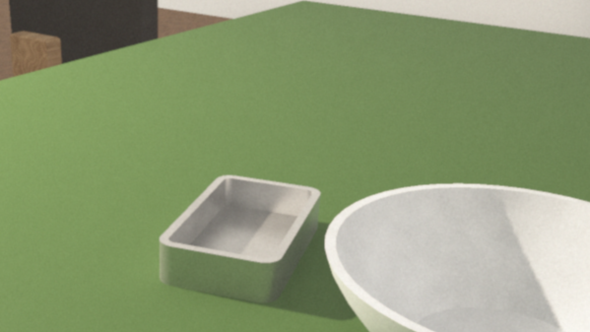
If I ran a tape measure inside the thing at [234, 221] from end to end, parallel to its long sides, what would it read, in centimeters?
6
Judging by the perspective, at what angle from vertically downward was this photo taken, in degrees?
70
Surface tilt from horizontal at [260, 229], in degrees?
0
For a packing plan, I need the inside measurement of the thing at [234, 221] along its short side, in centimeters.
4
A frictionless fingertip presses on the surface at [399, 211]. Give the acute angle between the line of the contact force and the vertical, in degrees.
62
